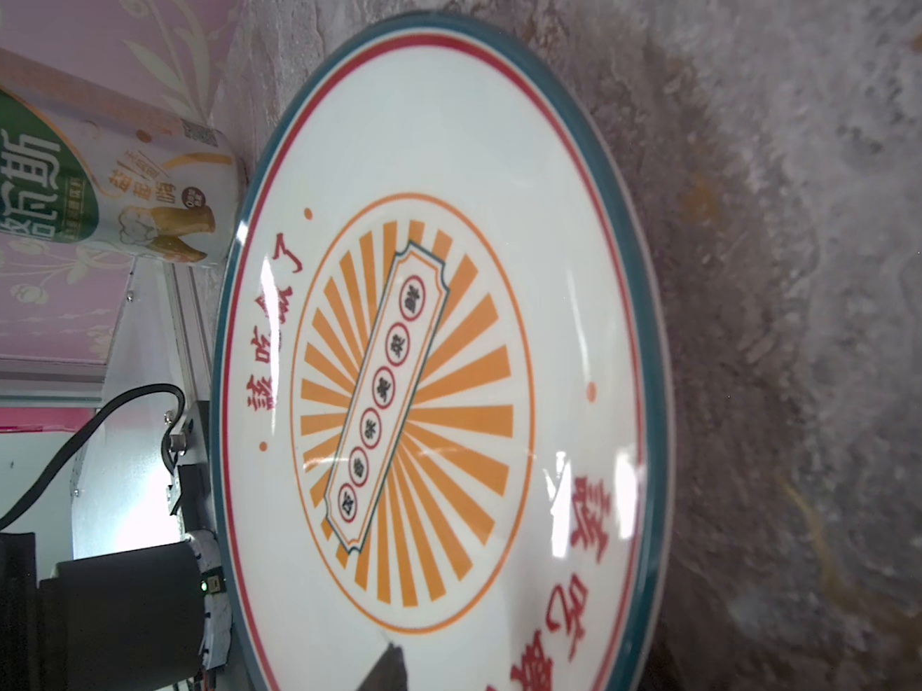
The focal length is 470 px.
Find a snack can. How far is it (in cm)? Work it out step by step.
Location: (3, 144)
Endpoints: (12, 233), (65, 73)
Apparent size = √((65 - 12)² + (233 - 73)²) = 169 px
True size ≈ 6.4 cm
Depth = focal length · true size / apparent size = 470 · 6.4 / 169 = 17.8 cm
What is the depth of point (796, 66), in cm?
7.9
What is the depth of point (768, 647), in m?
0.082
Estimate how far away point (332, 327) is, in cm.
16.9
